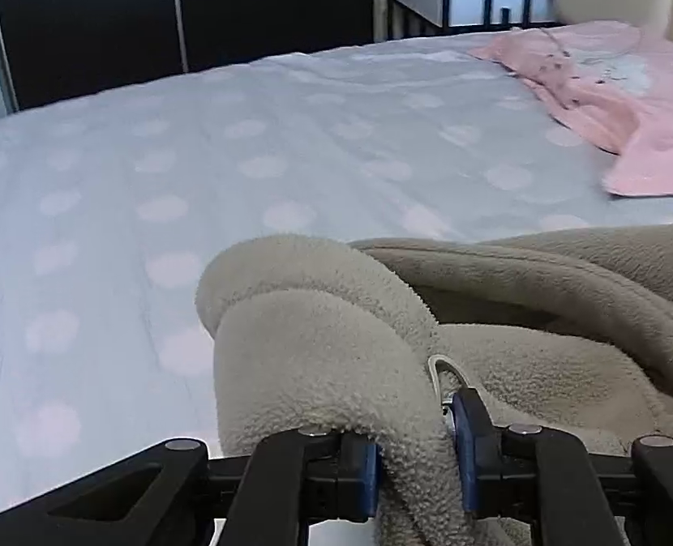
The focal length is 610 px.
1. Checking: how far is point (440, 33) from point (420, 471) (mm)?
The real-world distance between point (440, 33) and point (420, 471) is approximately 1650 mm.
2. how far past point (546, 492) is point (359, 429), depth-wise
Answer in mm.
Point (359, 429) sits deeper in the scene than point (546, 492), by 33 mm.
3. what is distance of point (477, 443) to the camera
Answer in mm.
Point (477, 443) lies at roughly 103 mm from the camera.
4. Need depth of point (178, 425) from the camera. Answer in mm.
The range from the camera to point (178, 425) is 552 mm.
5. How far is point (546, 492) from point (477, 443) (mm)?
Between point (546, 492) and point (477, 443), the distance is 26 mm.
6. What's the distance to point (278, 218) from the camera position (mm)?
From the look of it, point (278, 218) is 821 mm from the camera.
